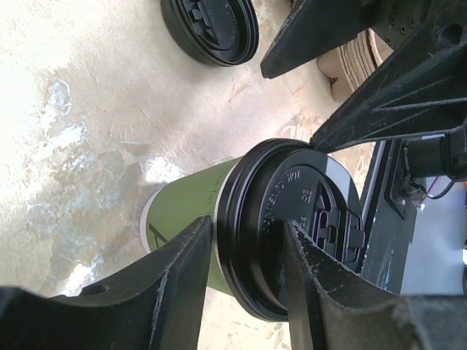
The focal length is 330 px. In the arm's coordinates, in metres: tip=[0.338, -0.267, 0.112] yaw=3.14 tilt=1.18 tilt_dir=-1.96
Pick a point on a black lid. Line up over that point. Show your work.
Black lid: pixel (208, 12)
Where the gripper would land: (245, 225)
Error right in the image ≈ 0.036 m (measured in the arm's xy plane; from this camera angle, the point appears left of the landing spot)
Error up in the image ≈ 0.175 m
Image right, in the arm's axes = (cos(yaw), sin(yaw)) = (cos(3.14), sin(3.14)) = (-1.000, 0.002)
Image up, in the arm's axes = (-sin(yaw), cos(yaw)) = (-0.002, -1.000)
Move = error right * image right + error up * image up = 0.036 * (-1.000, 0.002) + 0.175 * (-0.002, -1.000) = (-0.036, -0.175) m
Target = tip + move = (0.338, -0.267) + (-0.036, -0.175) = (0.302, -0.442) m
Length of the move = sqrt((-0.036)^2 + (-0.175)^2) = 0.179 m
Already lined up (within 0.02 m)? 0.179 >= 0.02, so no
